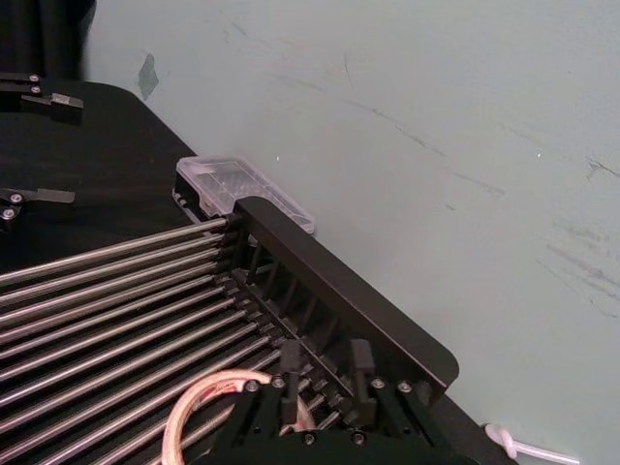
How far does the camera sit from the crate at (339,300)? Report lengths in centimeters.
Roughly 27.6 cm.
How far does the camera sit from the spot at pixel (460,320)? Report lengths in centimeters.
Roughly 32.8 cm.
How far does the camera sit from the spot at pixel (69,221)? Report lengths in centimeters.
Roughly 37.0 cm.
How far does the camera sit from the spot at pixel (295,138)? Report lengths in centimeters.
Roughly 42.4 cm.
